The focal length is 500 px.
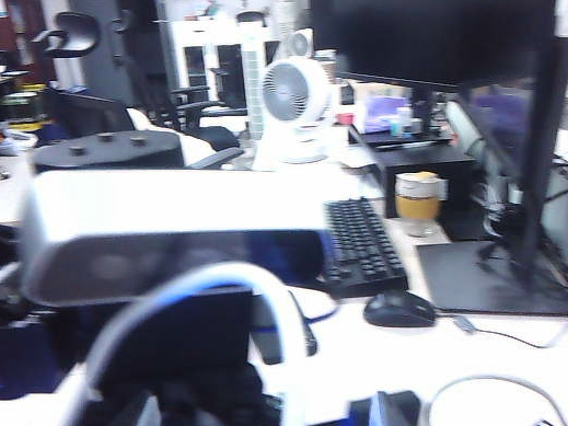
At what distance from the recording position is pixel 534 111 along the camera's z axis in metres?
0.686

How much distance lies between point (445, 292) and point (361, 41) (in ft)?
2.686

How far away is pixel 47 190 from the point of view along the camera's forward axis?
112mm

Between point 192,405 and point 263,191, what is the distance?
0.247ft

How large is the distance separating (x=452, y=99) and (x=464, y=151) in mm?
132

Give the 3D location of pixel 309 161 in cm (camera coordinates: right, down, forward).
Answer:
(8.0, -16.3, 157.0)

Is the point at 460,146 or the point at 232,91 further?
the point at 232,91

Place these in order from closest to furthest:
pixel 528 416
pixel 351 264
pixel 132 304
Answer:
pixel 132 304, pixel 528 416, pixel 351 264

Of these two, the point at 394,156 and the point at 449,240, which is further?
the point at 394,156

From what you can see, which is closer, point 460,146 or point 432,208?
point 432,208

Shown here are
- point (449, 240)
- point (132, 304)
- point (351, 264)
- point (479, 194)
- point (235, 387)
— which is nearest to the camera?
point (132, 304)

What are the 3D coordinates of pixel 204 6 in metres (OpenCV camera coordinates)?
(-0.944, -2.453, 5.913)

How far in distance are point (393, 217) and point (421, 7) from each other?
1.568 ft

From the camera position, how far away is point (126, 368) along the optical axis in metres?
0.155

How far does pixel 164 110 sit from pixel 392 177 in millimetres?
2705

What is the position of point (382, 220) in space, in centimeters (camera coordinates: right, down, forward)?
(20.3, 1.6, 101.6)

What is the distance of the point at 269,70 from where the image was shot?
157.0 centimetres

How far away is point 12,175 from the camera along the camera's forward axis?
423.1 cm

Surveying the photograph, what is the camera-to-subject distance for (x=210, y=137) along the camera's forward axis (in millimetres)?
3216

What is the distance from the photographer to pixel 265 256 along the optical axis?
125 millimetres

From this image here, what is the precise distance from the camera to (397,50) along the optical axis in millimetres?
1216

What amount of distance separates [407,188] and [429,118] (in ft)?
1.095

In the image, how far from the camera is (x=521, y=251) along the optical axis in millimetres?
823
